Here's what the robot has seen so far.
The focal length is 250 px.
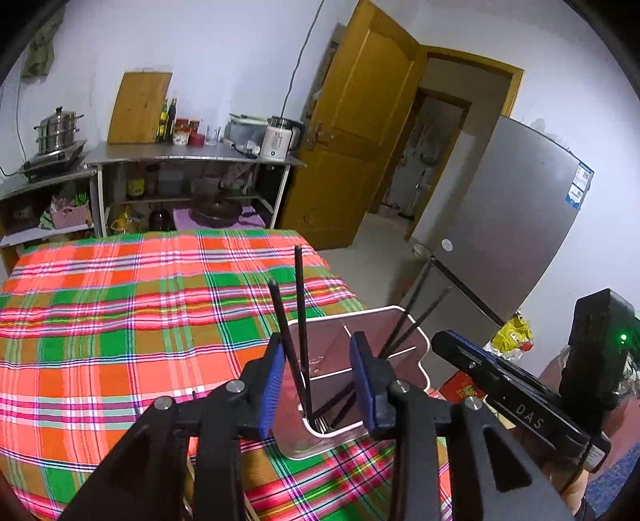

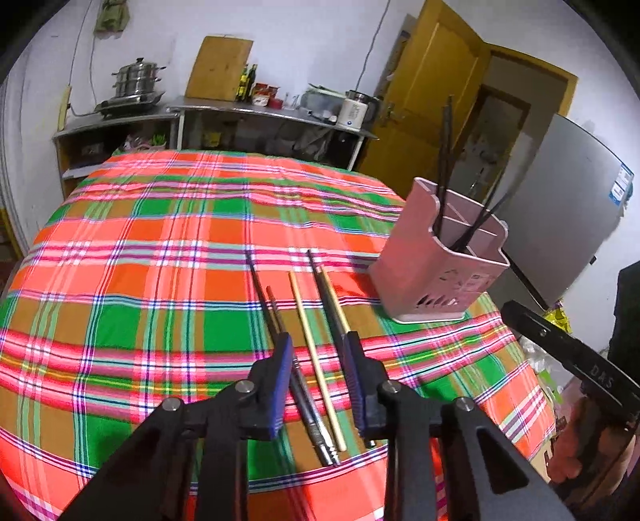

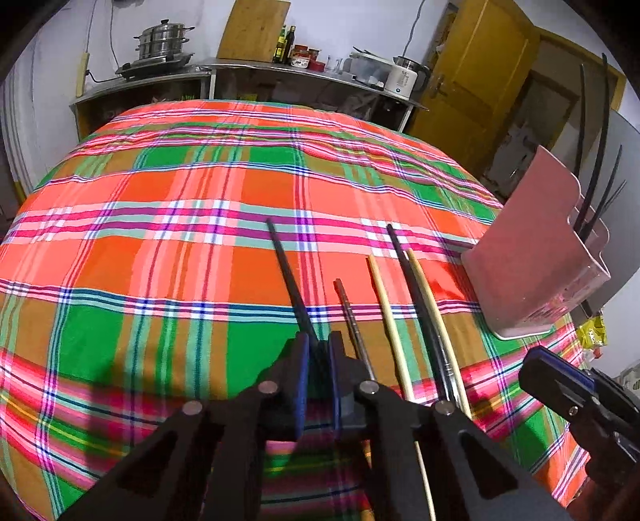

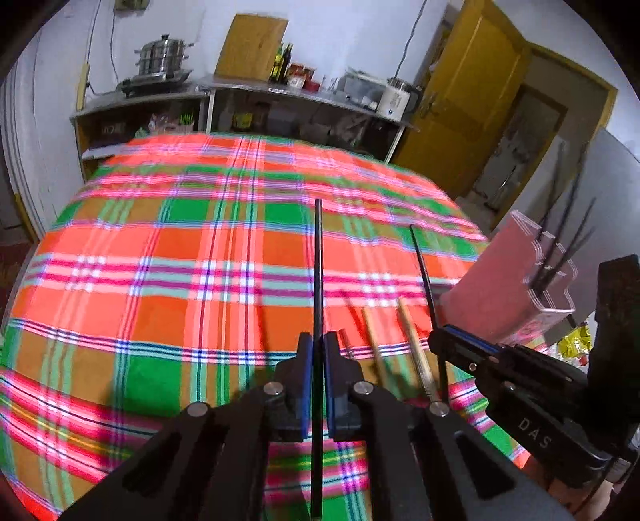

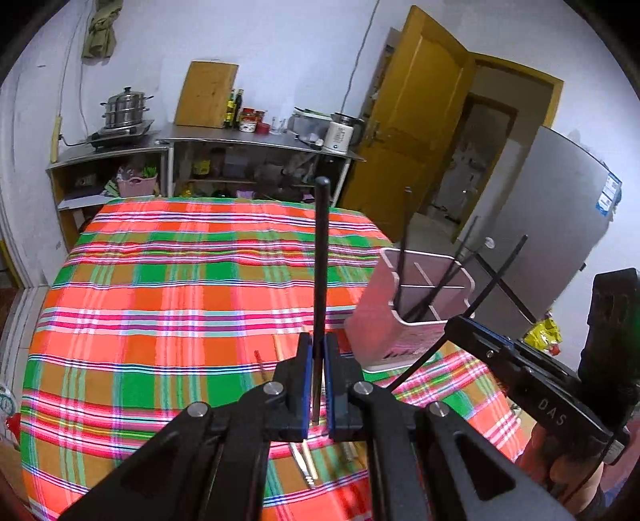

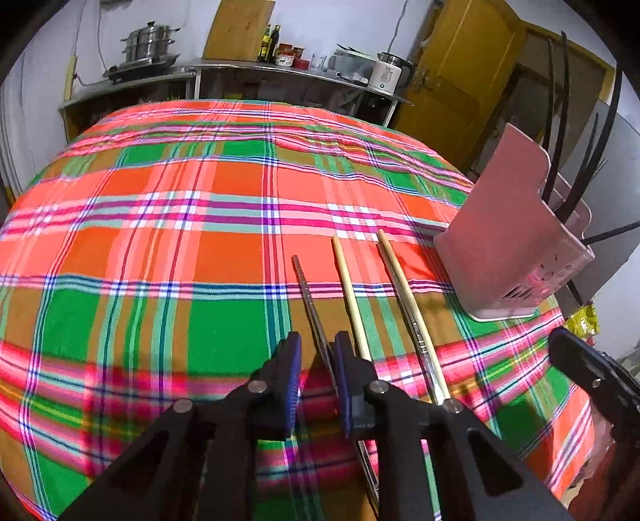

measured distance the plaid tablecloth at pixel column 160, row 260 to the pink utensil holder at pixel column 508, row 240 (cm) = 23
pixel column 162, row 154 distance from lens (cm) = 19
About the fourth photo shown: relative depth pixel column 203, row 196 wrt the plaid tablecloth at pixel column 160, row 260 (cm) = 7
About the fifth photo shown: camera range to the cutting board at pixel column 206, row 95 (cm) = 105
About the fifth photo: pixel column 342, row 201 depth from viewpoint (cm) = 166
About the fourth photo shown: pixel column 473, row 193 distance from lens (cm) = 283
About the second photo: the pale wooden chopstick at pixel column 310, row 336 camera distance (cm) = 22
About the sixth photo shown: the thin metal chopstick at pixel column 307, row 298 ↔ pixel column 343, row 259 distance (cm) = 4
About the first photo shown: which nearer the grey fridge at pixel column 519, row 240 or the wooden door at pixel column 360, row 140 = grey fridge
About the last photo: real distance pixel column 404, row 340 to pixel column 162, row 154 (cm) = 27
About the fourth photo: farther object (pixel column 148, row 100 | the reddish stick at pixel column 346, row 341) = pixel column 148, row 100
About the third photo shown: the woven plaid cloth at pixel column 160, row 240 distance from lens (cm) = 14
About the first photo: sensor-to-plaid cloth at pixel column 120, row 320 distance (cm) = 26
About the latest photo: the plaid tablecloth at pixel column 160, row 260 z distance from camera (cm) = 13
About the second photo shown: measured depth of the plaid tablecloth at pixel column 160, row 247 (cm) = 24
